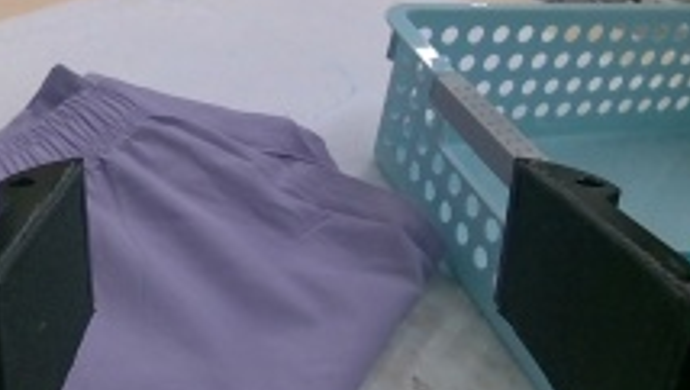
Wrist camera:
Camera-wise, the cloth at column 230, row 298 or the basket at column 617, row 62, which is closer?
the cloth
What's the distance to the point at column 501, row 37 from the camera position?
37.4 cm
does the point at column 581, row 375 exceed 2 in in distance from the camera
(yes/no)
yes
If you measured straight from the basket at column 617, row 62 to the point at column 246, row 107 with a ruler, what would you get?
20.9 cm
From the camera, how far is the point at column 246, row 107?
40.0 cm
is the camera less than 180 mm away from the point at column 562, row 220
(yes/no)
yes
